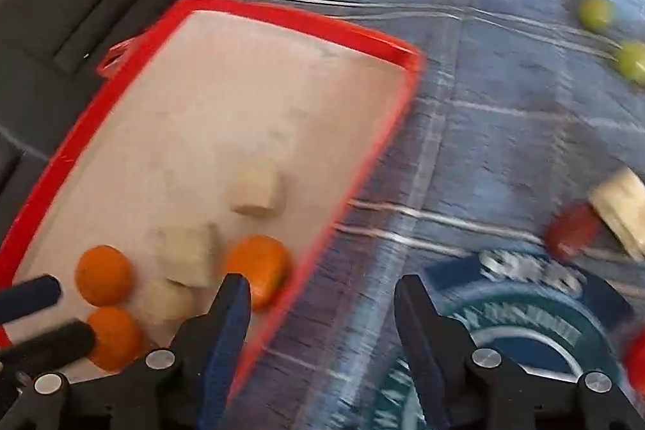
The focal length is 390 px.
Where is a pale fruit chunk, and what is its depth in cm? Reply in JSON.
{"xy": [257, 185], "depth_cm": 19.7}
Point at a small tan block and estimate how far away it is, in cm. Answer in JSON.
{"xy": [623, 202], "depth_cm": 13.1}
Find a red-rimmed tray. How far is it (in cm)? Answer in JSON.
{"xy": [225, 84], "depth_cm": 25.8}
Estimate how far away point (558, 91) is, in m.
0.179
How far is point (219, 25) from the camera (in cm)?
27.4
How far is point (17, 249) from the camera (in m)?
0.227
